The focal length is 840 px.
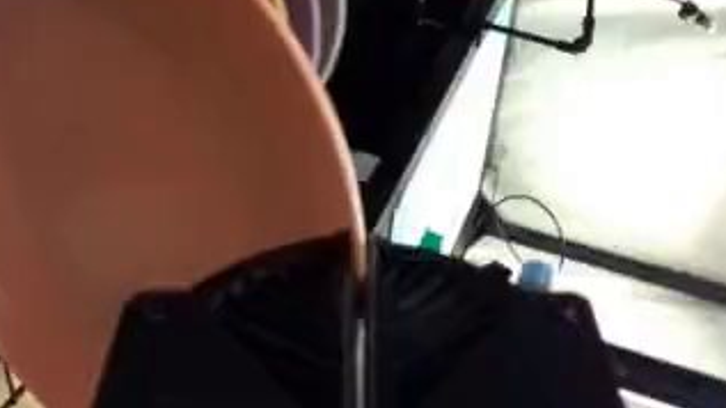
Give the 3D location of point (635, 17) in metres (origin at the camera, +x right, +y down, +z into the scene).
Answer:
(0.829, -0.570, 2.555)

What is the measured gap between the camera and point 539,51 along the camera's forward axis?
8.998 ft

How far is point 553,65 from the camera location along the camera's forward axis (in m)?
2.75

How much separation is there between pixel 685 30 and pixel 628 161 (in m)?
0.50

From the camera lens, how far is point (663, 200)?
287.2cm

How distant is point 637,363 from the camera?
50.68 inches

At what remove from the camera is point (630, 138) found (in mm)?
2790

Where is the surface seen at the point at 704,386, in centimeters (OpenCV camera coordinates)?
(50.9, 27.2, 126.5)

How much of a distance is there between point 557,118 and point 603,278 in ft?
2.09

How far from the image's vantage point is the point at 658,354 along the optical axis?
2.84m

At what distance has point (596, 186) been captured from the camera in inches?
115.74

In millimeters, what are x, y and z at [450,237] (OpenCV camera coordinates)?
(265, 101, 2565)

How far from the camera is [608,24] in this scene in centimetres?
260.4

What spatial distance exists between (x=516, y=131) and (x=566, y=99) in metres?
0.22

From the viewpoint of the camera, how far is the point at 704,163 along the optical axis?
9.013 feet
